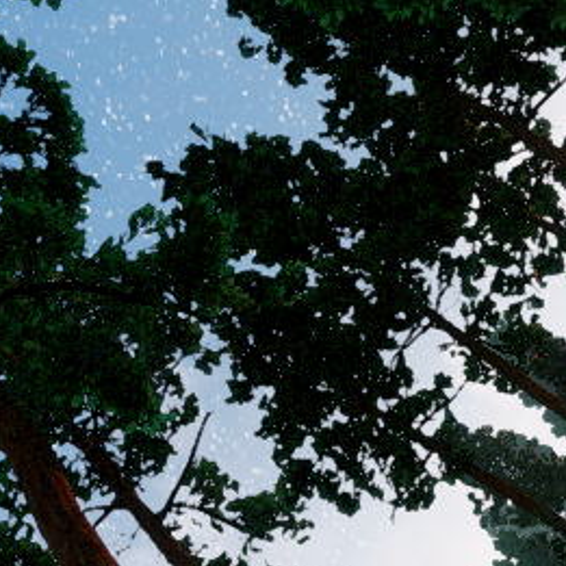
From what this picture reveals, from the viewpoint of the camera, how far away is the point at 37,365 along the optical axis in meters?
13.6

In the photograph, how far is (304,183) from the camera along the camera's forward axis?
30.5 metres

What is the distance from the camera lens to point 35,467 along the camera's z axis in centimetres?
1056

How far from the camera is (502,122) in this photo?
25.9 m

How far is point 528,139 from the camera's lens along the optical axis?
25055mm

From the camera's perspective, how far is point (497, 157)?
3961 cm

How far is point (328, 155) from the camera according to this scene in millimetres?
33671
